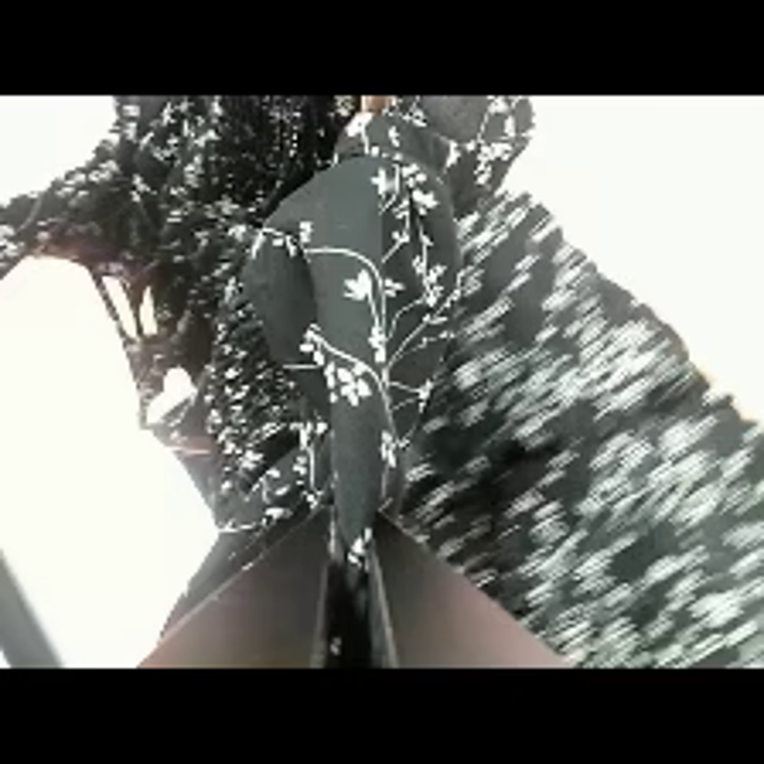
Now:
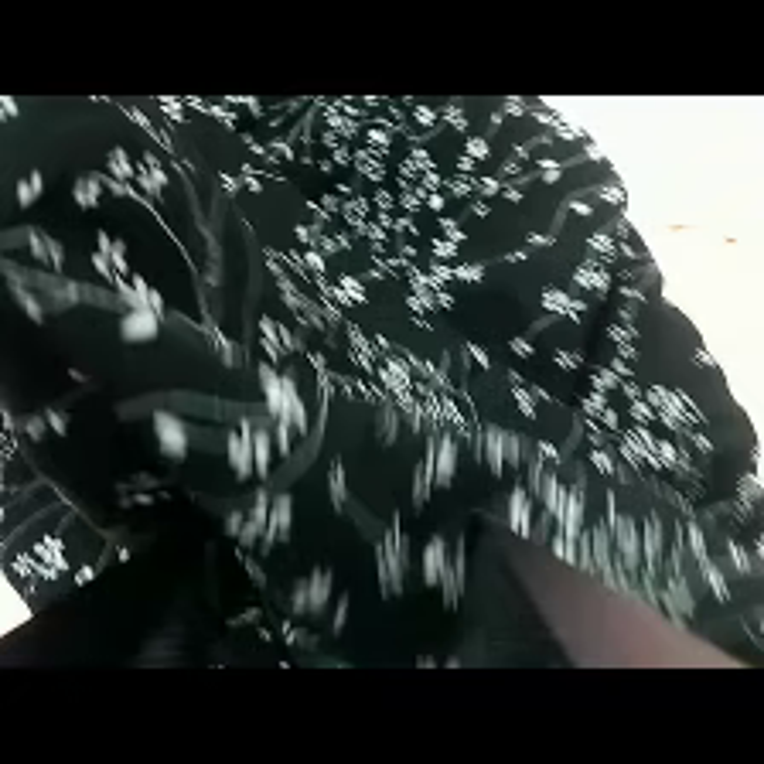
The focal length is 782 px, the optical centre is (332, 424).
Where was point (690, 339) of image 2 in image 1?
[622, 300]
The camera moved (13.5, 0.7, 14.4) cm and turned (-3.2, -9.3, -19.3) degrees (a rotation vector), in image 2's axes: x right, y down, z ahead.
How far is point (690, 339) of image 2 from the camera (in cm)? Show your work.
Same point in image 1: (622, 300)
Lens distortion: small
Without the rotation = (622, 300) rotated by (3.2, 9.3, 19.3) degrees = (813, 379)
Parallax in x = 813 - 690 = 123 px
Pixels from centre = 813 - 332 = 481 px
Depth = (focal length * move right - pixels from centre * move ahead) / parallax = (782 * 13.5 - 481 * 14.4) / 123 = (10557 - 6926.4) / 123 = 3630.6 / 123 = 29.5 cm
